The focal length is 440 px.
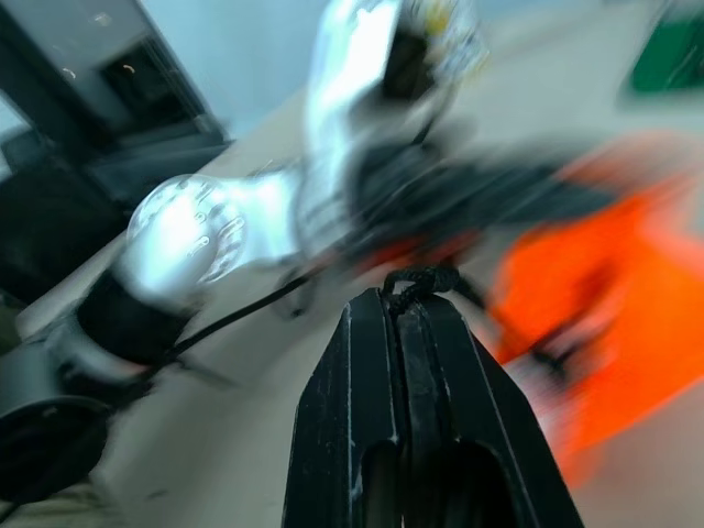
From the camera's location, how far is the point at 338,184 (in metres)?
0.181

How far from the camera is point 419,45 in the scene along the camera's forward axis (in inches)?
6.72

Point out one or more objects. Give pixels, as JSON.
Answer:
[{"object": "black drawstring cord", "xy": [420, 282]}]

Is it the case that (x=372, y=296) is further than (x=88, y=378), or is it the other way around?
(x=88, y=378)

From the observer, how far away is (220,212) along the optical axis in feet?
0.752

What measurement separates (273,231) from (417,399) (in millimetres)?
184

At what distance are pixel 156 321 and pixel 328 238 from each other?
10.9 centimetres

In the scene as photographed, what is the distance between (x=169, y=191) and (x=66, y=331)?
9.6 centimetres

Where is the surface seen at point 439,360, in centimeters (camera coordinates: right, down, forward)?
(1.5, 1.5, 6.6)

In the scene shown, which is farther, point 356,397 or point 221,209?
point 221,209

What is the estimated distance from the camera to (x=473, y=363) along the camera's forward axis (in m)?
0.066

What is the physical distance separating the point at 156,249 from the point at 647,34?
50.8 centimetres

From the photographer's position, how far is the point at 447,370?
0.065 m

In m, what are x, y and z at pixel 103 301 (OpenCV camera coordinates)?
(-0.130, 0.021, 0.234)

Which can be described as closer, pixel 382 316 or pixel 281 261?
pixel 382 316

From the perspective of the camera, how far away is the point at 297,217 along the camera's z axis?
223mm

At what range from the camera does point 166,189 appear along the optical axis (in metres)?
0.231

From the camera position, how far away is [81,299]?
0.242m
